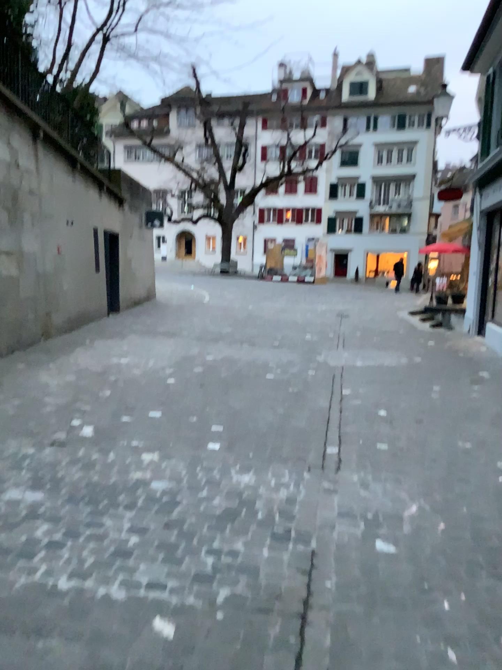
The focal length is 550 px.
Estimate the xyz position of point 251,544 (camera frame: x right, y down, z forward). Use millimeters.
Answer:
(5, 1019, 2604)

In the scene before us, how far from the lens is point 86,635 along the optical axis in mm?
1912

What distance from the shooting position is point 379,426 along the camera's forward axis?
4.61 metres

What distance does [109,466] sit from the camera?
347 cm

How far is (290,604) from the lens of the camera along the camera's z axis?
216 cm

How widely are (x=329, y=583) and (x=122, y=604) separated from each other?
84 centimetres

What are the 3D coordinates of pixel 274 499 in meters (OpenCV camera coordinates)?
(0.14, 0.97, 3.12)

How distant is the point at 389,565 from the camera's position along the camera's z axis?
2.45 meters

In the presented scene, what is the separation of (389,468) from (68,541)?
209cm

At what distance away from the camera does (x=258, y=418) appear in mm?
4707

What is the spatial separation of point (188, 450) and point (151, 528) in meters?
1.16

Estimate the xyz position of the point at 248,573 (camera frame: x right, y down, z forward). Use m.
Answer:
(-0.01, 1.05, 2.36)

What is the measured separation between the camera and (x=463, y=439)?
420 cm

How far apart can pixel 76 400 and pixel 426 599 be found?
3.53 metres

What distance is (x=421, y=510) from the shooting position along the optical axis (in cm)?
300

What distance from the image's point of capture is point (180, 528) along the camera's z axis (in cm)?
271
